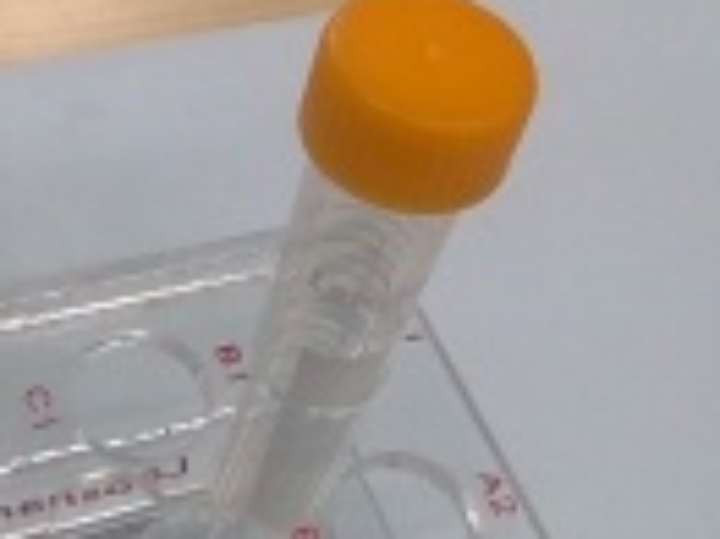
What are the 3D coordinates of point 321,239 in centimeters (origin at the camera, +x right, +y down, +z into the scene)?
(-0.4, -0.3, 12.4)

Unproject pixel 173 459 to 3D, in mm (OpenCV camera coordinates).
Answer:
(-22, 22, 139)

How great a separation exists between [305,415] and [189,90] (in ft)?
0.474

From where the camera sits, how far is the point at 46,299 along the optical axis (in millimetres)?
220

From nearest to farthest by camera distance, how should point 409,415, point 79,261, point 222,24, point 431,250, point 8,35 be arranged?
point 431,250, point 409,415, point 79,261, point 8,35, point 222,24

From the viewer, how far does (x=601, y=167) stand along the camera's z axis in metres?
0.287

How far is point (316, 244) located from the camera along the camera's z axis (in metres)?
0.125

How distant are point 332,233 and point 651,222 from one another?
17.2cm

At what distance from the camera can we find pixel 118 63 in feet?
0.888

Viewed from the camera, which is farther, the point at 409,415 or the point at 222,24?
the point at 222,24

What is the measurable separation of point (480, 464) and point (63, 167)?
0.134 meters

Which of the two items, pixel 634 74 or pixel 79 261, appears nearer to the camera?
pixel 79 261

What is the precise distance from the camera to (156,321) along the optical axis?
0.489 ft

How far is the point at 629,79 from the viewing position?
30.9 centimetres

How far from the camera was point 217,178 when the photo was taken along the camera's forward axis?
0.256m

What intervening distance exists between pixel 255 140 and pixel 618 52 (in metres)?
0.104

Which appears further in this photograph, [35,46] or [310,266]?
[35,46]

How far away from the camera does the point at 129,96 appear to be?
26.5 centimetres

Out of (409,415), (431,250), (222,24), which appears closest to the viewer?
(431,250)

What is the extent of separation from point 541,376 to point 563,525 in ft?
0.102

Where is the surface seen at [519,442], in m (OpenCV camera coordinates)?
(0.029, 0.032, 0.235)

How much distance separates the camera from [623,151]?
11.52 inches

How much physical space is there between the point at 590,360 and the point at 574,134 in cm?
6.4
